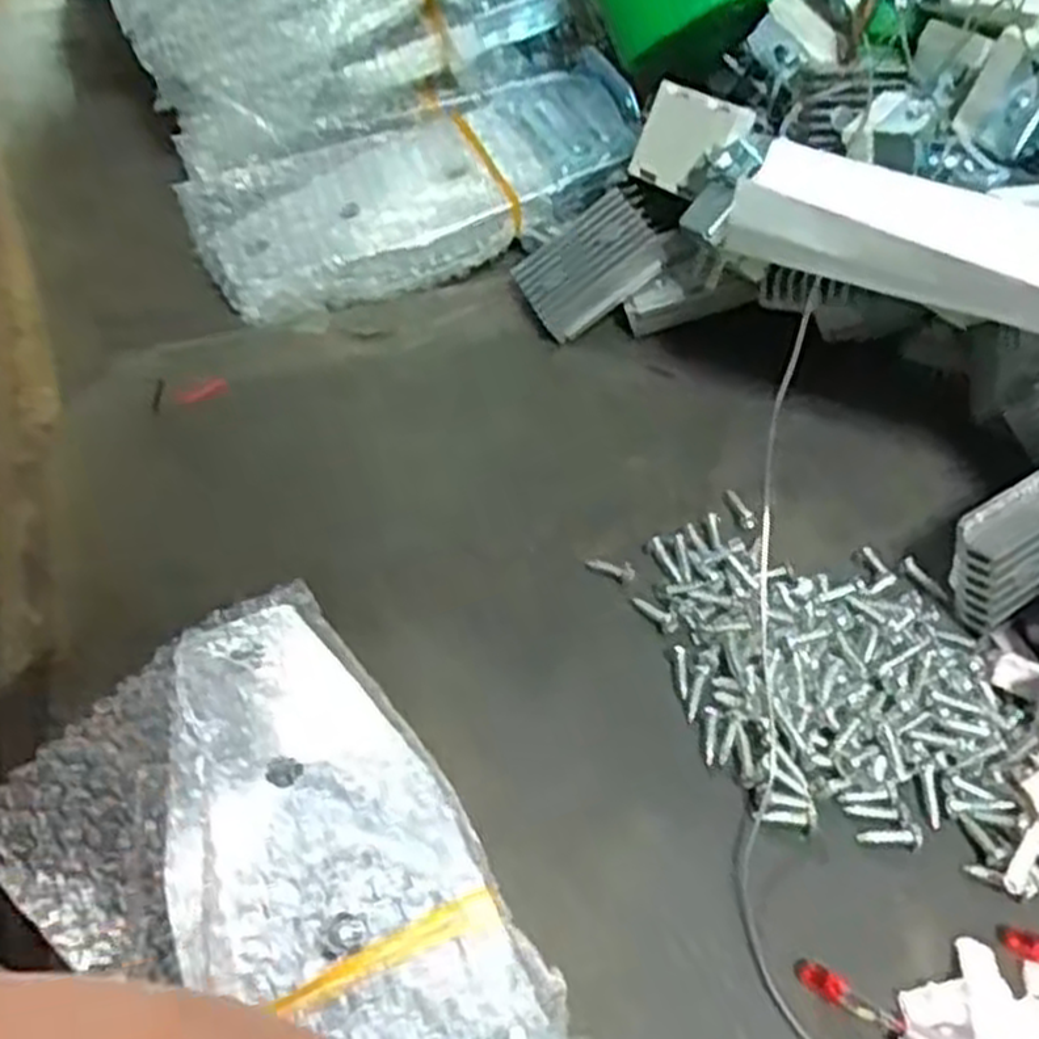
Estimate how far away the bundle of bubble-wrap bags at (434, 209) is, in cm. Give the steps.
Opposite edges: (203, 266), (638, 132)
Real size ≈ 16.3 cm
Apparent size = √((638 - 203)² + (266 - 132)²) = 455 px
Focal length ≈ 1050 px
Depth = focal length · real size / apparent size = 1050 · 16.3 / 455 = 37.6 cm
